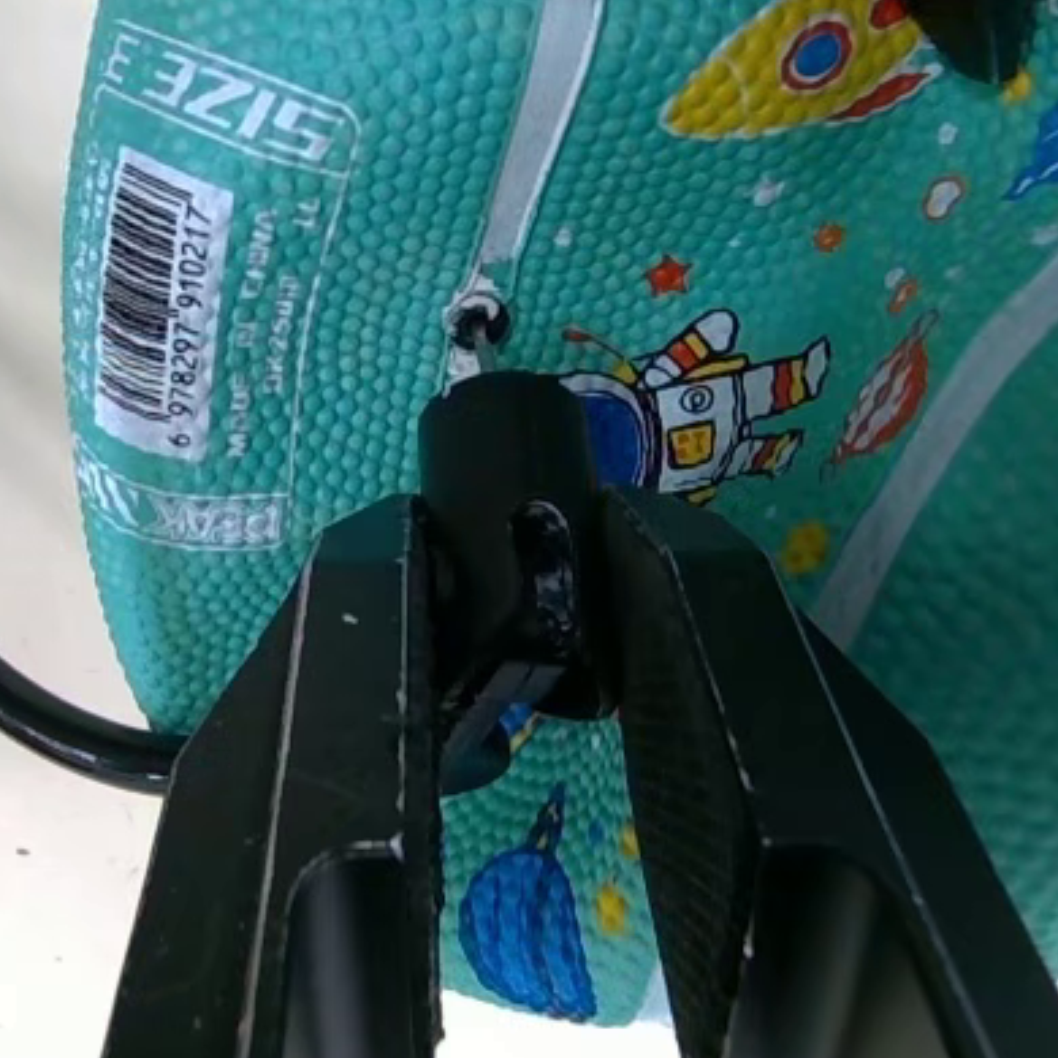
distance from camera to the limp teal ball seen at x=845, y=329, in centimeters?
Its depth is about 11 centimeters.
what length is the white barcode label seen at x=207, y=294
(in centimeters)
I'd put the white barcode label seen at x=207, y=294 at 3 centimeters.
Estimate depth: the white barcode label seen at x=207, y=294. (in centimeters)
Depth: 11 centimeters.
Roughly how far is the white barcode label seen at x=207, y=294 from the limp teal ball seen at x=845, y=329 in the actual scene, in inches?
About 3 inches, straight-line.
